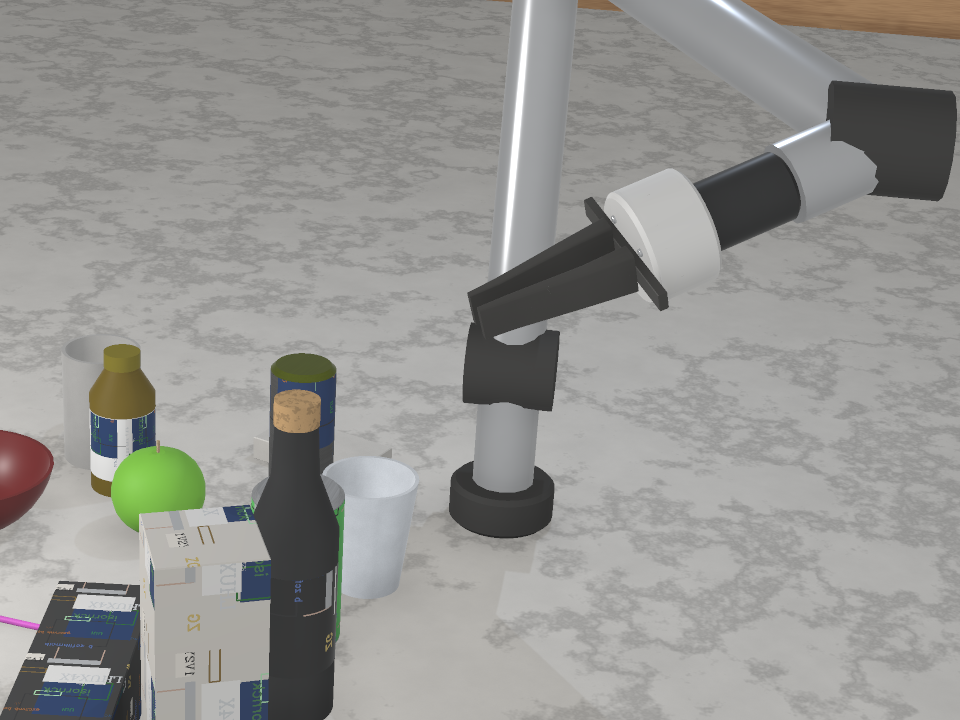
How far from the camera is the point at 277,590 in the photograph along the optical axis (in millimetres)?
1162

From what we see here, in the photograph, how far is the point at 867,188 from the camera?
1.067 metres

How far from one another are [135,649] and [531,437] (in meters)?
0.417

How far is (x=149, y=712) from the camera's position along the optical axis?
1.102m

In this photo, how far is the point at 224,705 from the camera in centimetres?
108.3

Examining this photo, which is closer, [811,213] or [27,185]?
[811,213]

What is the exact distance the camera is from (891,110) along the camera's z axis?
3.459 feet

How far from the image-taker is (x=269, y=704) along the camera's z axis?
3.930ft

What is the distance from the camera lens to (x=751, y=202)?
104.5 centimetres

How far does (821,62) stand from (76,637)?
0.608m

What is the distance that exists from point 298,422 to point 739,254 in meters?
1.136

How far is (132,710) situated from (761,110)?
188.9cm

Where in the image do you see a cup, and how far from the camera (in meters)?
(374, 522), 1.331 meters

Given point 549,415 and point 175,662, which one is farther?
point 549,415

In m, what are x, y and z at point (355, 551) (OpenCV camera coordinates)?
(-0.094, 0.145, 1.345)

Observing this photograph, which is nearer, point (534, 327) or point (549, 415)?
point (534, 327)

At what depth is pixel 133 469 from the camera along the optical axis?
1406 mm

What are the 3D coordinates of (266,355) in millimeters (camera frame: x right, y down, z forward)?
(-214, -5, 1789)
